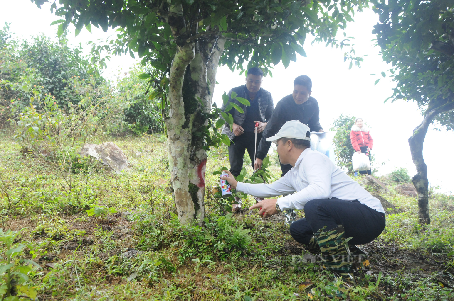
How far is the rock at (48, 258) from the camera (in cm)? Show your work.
Opposite edges: (39, 258), (55, 257)
Physical size ~ 12.5 cm
Apparent size = sqrt((55 - 39)**2 + (258 - 257)**2) = 16 px
Focal length ~ 250 px
Depth = focal length * physical size / apparent size = 250 * 12.5 / 16 = 195.3 cm
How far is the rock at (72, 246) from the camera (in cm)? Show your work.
Opposite edges: (62, 246), (79, 246)
Physical size ~ 13.9 cm
Apparent size = 79 - 62 = 17 px
Depth = focal length * physical size / apparent size = 250 * 13.9 / 17 = 204.4 cm
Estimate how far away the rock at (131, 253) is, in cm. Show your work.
Opposite edges: (120, 255), (142, 252)
Physical size ~ 17.7 cm
Apparent size = sqrt((142 - 120)**2 + (255 - 252)**2) = 22 px
Depth = focal length * physical size / apparent size = 250 * 17.7 / 22 = 201.1 cm
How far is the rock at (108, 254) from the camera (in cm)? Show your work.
Opposite edges: (98, 256), (120, 250)
Physical size ~ 18.9 cm
Apparent size = sqrt((120 - 98)**2 + (256 - 250)**2) = 23 px
Depth = focal length * physical size / apparent size = 250 * 18.9 / 23 = 205.4 cm
